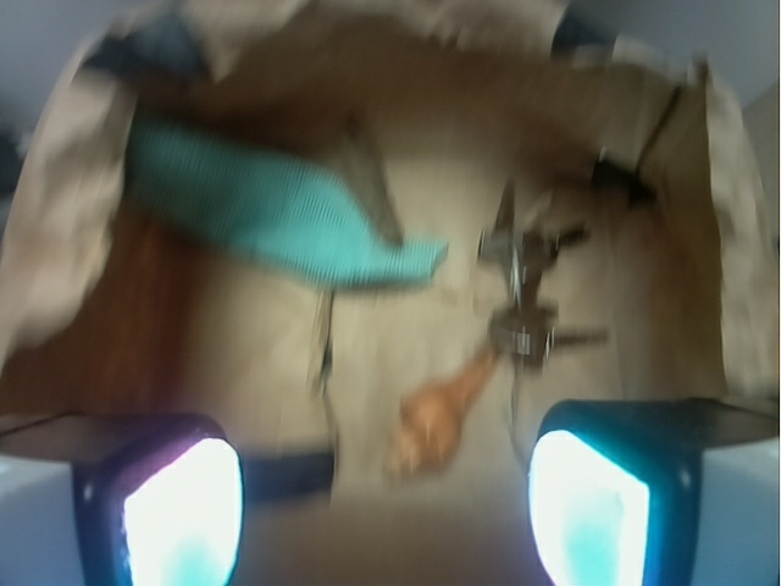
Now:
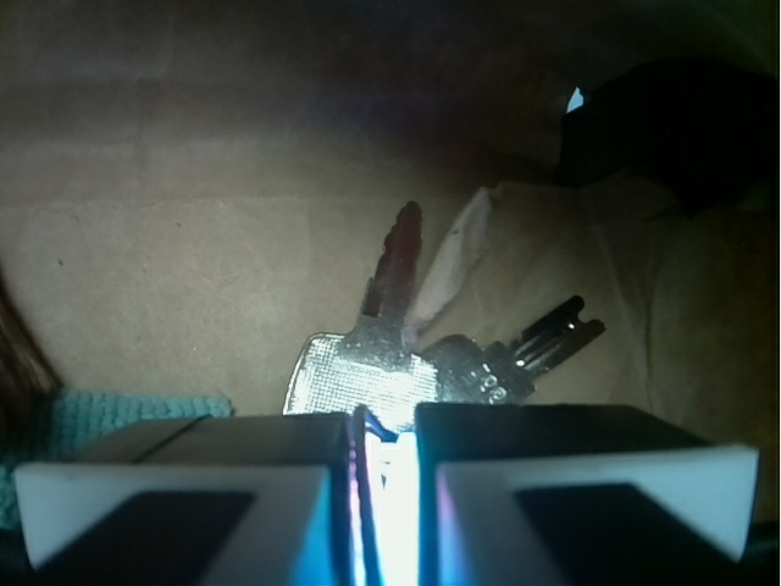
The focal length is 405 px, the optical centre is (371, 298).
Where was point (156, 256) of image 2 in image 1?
[443, 204]
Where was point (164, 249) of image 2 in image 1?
[446, 202]
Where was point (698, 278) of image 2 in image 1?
[640, 234]
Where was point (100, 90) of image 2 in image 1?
[431, 151]
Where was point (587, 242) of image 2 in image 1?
[599, 215]
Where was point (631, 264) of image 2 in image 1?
[615, 226]
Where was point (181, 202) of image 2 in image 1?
[451, 188]
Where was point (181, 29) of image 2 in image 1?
[459, 134]
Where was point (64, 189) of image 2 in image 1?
[419, 181]
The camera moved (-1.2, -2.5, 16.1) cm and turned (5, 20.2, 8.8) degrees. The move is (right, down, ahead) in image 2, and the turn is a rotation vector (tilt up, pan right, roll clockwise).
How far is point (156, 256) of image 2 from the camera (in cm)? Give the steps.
In image 1: (443, 204)
Lens distortion: small
Without the rotation = (443, 204) rotated by (-5, -20.2, -8.8) degrees = (287, 242)
Disparity in x = 287 − 156 = 131 px
Pixels from centre = 287 − 371 = -84 px
Depth = (focal length × move right − pixels from centre × move ahead) / disparity = (405 × (-1.2) − (-84) × 16.1) / 131 = (-486 − (-1352.4)) / 131 = 866.4 / 131 = 6.6 cm
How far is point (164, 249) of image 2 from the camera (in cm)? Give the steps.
In image 1: (446, 202)
Lens distortion: small
Without the rotation = (446, 202) rotated by (-5, -20.2, -8.8) degrees = (289, 239)
Disparity in x = 289 − 164 = 125 px
Pixels from centre = 289 − 371 = -82 px
Depth = (focal length × move right − pixels from centre × move ahead) / disparity = (405 × (-1.2) − (-82) × 16.1) / 125 = (-486 − (-1320.2)) / 125 = 834.2 / 125 = 6.7 cm
